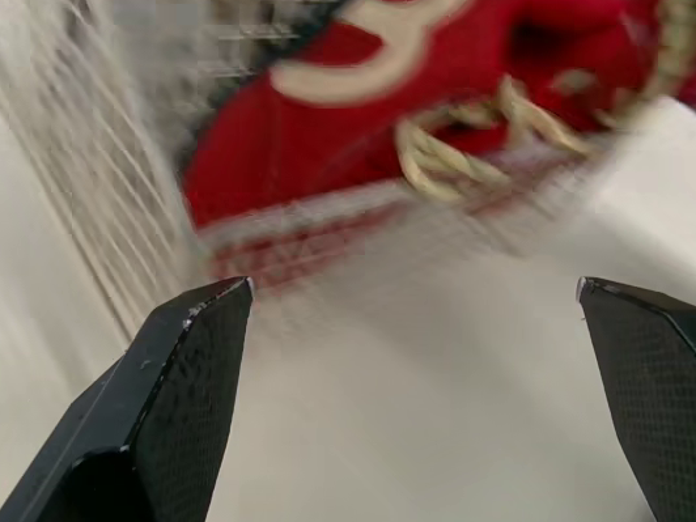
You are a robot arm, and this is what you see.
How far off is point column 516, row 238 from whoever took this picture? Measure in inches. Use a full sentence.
Point column 516, row 238 appears at a camera distance of 13.3 in.
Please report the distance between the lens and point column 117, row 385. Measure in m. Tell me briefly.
The depth of point column 117, row 385 is 0.064 m.
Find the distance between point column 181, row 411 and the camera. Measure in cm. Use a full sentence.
In this image, the depth of point column 181, row 411 is roughly 6.8 cm.
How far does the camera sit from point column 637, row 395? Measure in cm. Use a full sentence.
Point column 637, row 395 appears at a camera distance of 7.9 cm.
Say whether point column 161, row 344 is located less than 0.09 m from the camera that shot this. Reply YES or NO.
YES
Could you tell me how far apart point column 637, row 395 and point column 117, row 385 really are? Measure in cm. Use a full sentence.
In the real scene, point column 637, row 395 and point column 117, row 385 are separated by 7.6 cm, point to point.
